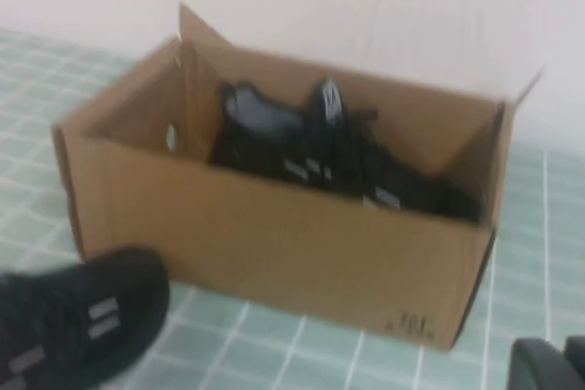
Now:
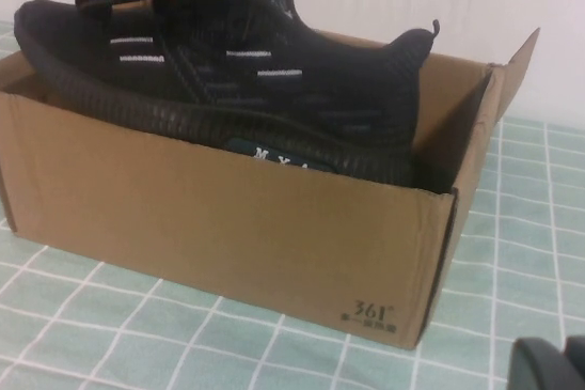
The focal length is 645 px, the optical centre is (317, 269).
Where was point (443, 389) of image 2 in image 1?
out of view
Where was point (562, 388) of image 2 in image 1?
on the gripper
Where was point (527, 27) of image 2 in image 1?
[543, 56]
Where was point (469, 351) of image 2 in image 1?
[465, 376]
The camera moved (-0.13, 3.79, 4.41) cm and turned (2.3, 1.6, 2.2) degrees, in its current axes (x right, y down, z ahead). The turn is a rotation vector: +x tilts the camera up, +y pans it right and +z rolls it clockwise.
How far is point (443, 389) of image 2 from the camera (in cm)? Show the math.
Same point in image 1: out of view, so can't triangulate
Estimated depth ≈ 38.7 cm
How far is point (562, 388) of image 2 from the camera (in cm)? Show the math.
Same point in image 1: it moves with the camera, so can't triangulate
Estimated depth ≈ 9.3 cm
